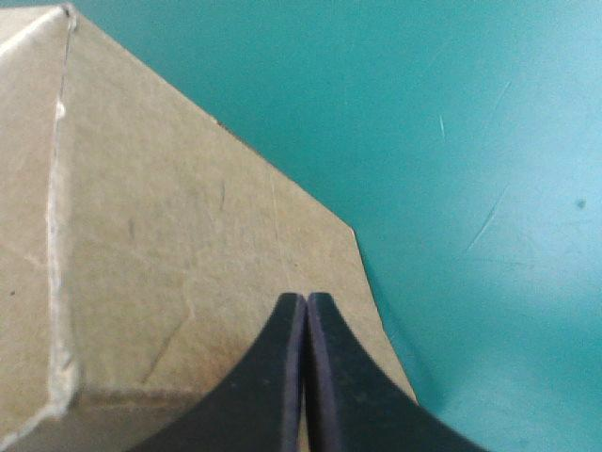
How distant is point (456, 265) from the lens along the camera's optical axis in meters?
0.226

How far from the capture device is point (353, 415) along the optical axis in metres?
0.068

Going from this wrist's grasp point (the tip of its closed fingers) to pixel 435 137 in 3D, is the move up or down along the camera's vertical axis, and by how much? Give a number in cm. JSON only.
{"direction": "up", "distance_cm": 6.7}

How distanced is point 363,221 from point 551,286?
0.096 metres

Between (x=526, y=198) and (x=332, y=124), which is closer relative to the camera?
(x=526, y=198)

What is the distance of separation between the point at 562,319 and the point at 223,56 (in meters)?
0.271

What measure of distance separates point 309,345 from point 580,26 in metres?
0.203

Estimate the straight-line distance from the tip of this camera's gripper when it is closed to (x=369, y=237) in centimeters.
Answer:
13.9

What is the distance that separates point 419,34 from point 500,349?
0.551 ft

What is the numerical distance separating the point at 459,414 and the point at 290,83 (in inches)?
8.36

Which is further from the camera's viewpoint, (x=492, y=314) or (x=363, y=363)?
(x=492, y=314)

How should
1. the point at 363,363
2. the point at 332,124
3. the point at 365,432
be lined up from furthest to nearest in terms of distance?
the point at 332,124
the point at 363,363
the point at 365,432

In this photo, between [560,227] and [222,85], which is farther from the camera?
[222,85]

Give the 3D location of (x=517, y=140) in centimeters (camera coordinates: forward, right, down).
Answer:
(22.1, 10.3, -3.0)

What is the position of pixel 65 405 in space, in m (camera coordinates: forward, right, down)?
(0.075, -0.037, 0.032)

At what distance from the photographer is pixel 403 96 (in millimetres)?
258

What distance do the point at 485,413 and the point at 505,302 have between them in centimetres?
5.0

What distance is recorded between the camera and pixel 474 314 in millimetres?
218

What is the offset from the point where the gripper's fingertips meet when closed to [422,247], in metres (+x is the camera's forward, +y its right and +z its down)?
(0.115, 0.061, -0.010)

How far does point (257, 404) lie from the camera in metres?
0.071

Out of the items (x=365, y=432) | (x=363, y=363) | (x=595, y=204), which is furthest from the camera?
(x=595, y=204)

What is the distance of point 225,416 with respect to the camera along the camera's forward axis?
67mm

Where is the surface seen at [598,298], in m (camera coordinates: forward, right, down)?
(0.192, 0.122, 0.039)

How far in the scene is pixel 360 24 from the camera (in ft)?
0.921

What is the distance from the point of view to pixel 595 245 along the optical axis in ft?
0.643

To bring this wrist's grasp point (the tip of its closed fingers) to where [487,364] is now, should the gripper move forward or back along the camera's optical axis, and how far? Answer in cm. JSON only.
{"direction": "forward", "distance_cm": 8.9}

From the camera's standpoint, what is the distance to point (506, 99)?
22.6 centimetres
